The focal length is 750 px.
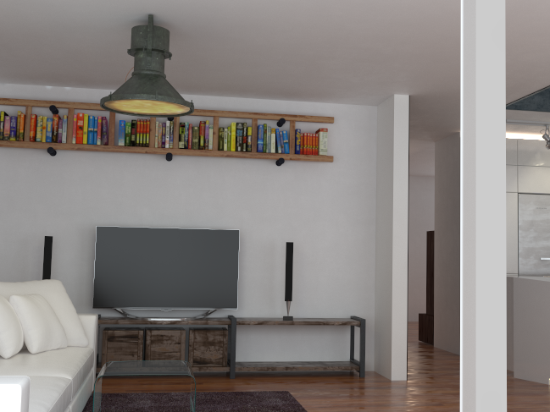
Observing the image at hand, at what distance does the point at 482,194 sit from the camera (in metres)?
2.00

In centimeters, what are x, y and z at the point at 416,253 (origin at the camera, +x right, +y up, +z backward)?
(245, -82, -1292)

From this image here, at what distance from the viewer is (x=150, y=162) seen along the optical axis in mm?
6816

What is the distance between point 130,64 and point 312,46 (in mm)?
1542

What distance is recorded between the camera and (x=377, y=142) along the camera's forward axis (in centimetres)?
712

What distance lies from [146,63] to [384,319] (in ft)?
10.9

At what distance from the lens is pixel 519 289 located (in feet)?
22.0

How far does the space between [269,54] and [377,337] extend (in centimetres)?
291

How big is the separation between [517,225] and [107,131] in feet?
15.1

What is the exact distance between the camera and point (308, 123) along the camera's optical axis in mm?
7055

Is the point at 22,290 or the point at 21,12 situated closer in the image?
the point at 21,12

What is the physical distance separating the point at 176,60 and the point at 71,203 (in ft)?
5.89

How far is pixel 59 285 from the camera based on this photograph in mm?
5343

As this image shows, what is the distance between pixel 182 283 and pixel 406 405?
2.27 metres

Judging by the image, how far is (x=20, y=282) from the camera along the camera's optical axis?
5208 millimetres

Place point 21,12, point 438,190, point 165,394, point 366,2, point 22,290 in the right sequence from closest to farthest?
point 366,2
point 21,12
point 22,290
point 165,394
point 438,190

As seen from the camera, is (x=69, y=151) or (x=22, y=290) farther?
(x=69, y=151)

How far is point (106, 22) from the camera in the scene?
483 centimetres

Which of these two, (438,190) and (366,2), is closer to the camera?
(366,2)

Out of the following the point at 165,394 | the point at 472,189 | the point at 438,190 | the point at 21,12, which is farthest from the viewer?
the point at 438,190

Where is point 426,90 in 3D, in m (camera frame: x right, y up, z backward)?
(1.32, 1.00, -6.46)

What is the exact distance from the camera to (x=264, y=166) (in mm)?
6970

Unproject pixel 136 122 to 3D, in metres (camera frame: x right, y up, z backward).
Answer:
(-1.22, 0.74, -6.69)
